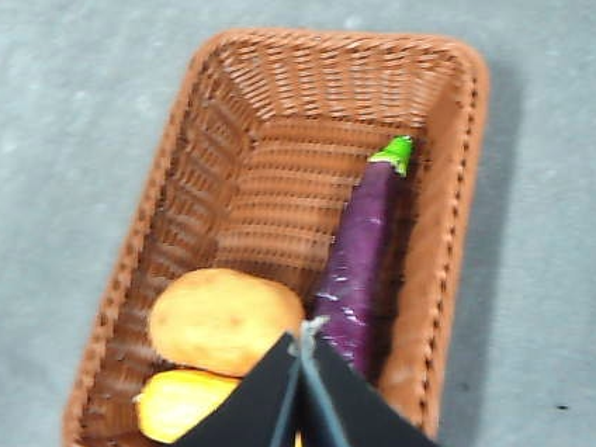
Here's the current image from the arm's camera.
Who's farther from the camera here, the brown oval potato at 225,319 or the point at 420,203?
The point at 420,203.
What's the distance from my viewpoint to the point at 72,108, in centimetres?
50.3 centimetres.
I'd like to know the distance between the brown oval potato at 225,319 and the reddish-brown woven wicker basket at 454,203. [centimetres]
13.8 centimetres.
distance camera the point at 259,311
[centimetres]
33.5 centimetres.
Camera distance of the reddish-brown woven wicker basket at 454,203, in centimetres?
34.2 centimetres.
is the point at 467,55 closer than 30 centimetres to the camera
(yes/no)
No.
